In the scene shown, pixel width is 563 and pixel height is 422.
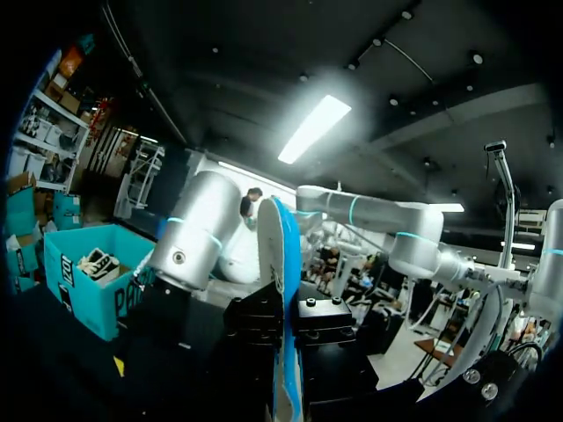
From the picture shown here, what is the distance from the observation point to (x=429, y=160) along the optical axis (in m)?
2.289

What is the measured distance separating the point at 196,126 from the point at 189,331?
4572mm

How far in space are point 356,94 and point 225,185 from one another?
2292mm

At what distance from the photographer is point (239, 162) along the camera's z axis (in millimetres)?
4500

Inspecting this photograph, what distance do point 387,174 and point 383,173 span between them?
0.095m

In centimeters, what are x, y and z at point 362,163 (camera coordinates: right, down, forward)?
(146.4, -100.3, 325.9)

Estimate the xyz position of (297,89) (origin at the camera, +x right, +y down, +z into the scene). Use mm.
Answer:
(151, -1692, 2057)

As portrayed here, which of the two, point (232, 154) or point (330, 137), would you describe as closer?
point (330, 137)

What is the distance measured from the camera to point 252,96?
2.452 meters

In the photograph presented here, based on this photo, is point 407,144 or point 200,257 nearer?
point 200,257

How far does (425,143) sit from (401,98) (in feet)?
3.033

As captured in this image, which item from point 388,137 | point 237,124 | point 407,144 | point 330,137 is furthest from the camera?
point 237,124

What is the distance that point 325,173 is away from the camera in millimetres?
4235

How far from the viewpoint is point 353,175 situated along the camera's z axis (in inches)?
152.08

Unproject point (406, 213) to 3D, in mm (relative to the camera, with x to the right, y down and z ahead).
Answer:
(304, -8, 399)

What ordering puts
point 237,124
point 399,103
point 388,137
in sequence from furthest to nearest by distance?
point 237,124
point 388,137
point 399,103

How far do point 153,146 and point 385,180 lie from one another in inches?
204.28

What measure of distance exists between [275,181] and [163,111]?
3372 millimetres

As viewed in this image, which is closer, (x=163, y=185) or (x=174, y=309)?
(x=174, y=309)

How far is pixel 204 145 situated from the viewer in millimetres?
4246

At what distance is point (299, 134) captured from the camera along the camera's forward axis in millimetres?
2159

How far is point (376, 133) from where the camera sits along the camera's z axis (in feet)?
7.276

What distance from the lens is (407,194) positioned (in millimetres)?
3638
